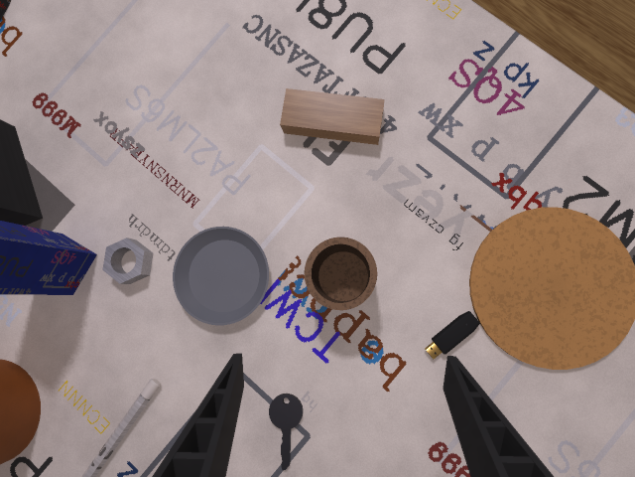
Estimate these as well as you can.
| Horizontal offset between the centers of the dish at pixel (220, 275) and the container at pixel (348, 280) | 7.7 centimeters |
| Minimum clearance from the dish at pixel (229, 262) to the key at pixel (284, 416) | 5.2 centimeters |
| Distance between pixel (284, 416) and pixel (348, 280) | 9.2 centimeters |
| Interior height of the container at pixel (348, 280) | 3.8 centimeters |
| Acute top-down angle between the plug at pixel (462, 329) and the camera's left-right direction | 39 degrees |
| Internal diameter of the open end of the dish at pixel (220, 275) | 6.0 centimeters |
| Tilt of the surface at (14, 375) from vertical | 0 degrees |
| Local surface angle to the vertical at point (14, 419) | 0 degrees |
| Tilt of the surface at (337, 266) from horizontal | 0 degrees |
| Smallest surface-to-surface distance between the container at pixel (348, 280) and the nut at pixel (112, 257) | 10.8 centimeters |
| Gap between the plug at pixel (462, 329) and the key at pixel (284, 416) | 8.3 centimeters |
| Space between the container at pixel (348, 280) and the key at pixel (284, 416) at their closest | 6.1 centimeters |
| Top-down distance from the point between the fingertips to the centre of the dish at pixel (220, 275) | 9.2 centimeters |
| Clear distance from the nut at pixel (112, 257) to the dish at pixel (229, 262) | 1.9 centimeters |
